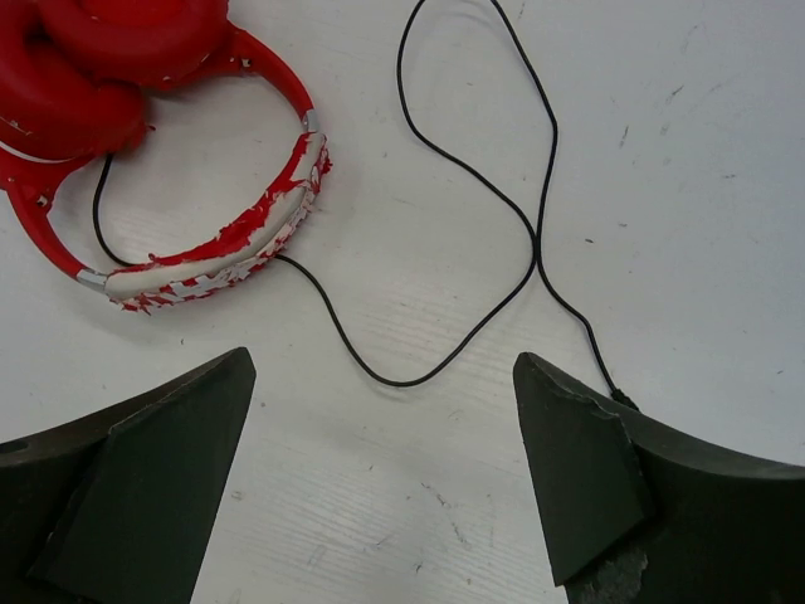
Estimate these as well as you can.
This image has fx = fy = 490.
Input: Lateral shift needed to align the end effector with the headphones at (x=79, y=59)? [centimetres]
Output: left: 16 centimetres
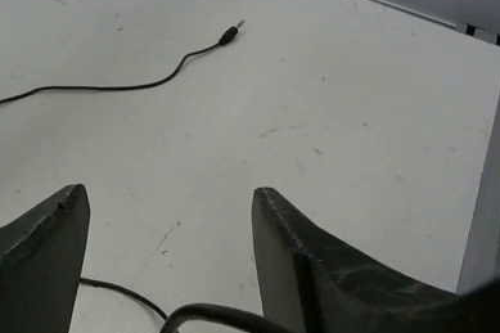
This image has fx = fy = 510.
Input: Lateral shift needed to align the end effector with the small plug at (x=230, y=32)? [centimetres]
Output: right: 4 centimetres
